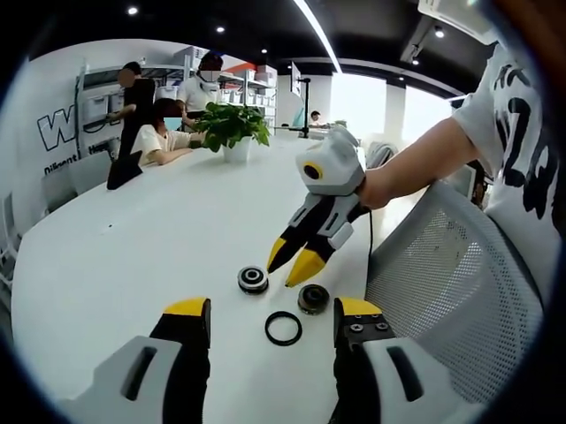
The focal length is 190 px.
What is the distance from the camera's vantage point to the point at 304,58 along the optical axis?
374.1cm

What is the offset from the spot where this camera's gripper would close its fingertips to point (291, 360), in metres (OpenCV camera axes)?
(0.009, 0.105, 0.047)

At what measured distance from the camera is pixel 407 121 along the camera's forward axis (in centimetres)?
390.3

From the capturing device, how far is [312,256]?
0.197 metres

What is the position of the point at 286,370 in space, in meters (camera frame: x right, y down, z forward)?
(0.007, 0.170, 0.152)

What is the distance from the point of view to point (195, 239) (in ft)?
1.133

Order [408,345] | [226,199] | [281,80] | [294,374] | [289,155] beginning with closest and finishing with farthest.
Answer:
[408,345] → [294,374] → [226,199] → [289,155] → [281,80]

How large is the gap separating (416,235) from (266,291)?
0.824 ft

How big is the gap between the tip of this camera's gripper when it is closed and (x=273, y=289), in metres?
0.150

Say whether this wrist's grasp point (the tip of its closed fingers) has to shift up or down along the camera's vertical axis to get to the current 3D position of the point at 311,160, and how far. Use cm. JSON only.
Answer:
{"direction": "up", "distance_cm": 12.4}

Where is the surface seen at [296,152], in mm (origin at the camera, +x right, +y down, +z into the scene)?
(104, -397, 1136)

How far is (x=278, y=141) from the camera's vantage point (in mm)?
1520

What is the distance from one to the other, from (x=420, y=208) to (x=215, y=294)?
0.348 m

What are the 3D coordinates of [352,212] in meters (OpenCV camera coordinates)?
(0.087, -0.003, 0.214)

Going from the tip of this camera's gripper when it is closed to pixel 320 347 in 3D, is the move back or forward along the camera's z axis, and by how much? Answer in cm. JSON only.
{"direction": "forward", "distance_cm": 6.1}

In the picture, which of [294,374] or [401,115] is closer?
[294,374]

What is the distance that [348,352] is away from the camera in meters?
0.060

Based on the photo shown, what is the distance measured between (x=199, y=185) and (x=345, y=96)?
5507mm

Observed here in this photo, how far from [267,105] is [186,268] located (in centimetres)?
468.8

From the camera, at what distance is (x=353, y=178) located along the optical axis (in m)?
0.208

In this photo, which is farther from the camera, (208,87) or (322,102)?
(322,102)

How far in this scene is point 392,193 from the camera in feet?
0.791

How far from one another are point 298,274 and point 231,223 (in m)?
0.246

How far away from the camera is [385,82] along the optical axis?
12.249 ft

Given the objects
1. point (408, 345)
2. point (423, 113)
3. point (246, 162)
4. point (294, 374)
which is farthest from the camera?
point (423, 113)

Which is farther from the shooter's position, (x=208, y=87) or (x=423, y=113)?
(x=423, y=113)

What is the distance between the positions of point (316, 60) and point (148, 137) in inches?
200.99
